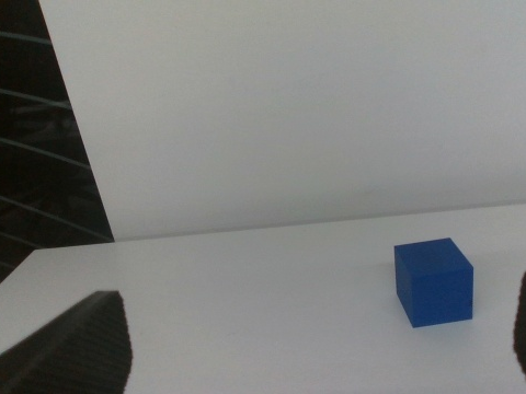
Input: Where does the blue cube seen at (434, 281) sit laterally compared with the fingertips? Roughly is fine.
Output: 4 inches right
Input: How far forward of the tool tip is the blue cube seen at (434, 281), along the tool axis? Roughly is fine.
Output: 9 inches
